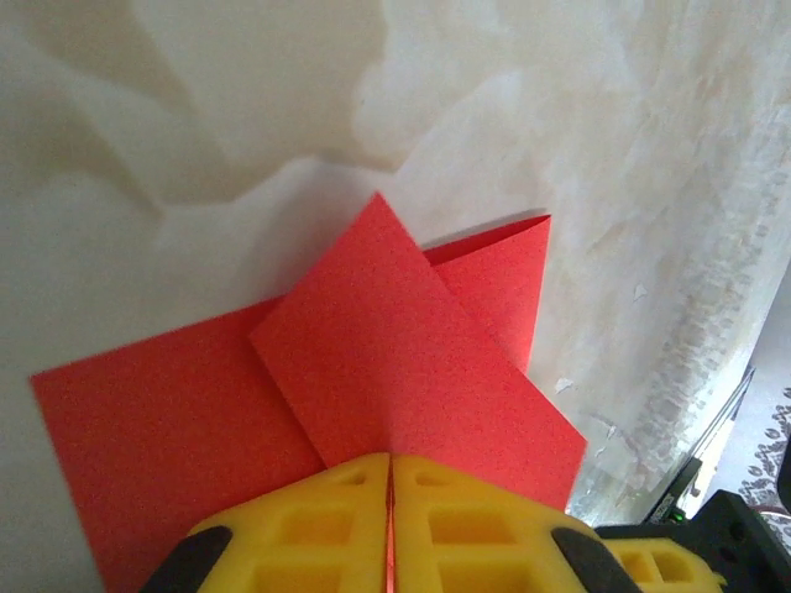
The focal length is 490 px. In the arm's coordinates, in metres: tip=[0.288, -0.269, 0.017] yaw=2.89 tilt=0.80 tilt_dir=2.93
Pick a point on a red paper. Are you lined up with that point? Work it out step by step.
Red paper: pixel (380, 363)
Where the gripper would land if lowered straight down: (381, 470)
Error right in the picture ≈ -0.003 m
Error up in the picture ≈ 0.027 m
Picture right, in the arm's axes = (cos(yaw), sin(yaw)) = (cos(2.89), sin(2.89)) = (-0.969, 0.249)
Picture up, in the arm's axes = (-sin(yaw), cos(yaw)) = (-0.249, -0.969)
Move = error right * picture right + error up * picture up = -0.003 * (-0.969, 0.249) + 0.027 * (-0.249, -0.969) = (-0.004, -0.027) m
Target = tip + move = (0.288, -0.269) + (-0.004, -0.027) = (0.284, -0.296) m
Length of the move = sqrt((-0.004)^2 + (-0.027)^2) = 0.027 m
Lined up (within 0.02 m)? 0.027 >= 0.02, so no
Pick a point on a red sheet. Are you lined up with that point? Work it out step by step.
Red sheet: pixel (174, 426)
Where the gripper would land if lowered straight down: (381, 470)
Error right in the picture ≈ -0.036 m
Error up in the picture ≈ 0.030 m
Picture right, in the arm's axes = (cos(yaw), sin(yaw)) = (cos(2.89), sin(2.89)) = (-0.969, 0.249)
Picture up, in the arm's axes = (-sin(yaw), cos(yaw)) = (-0.249, -0.969)
Move = error right * picture right + error up * picture up = -0.036 * (-0.969, 0.249) + 0.030 * (-0.249, -0.969) = (0.027, -0.038) m
Target = tip + move = (0.288, -0.269) + (0.027, -0.038) = (0.315, -0.307) m
Length of the move = sqrt(0.027^2 + (-0.038)^2) = 0.047 m
Lined up (within 0.02 m)? 0.047 >= 0.02, so no
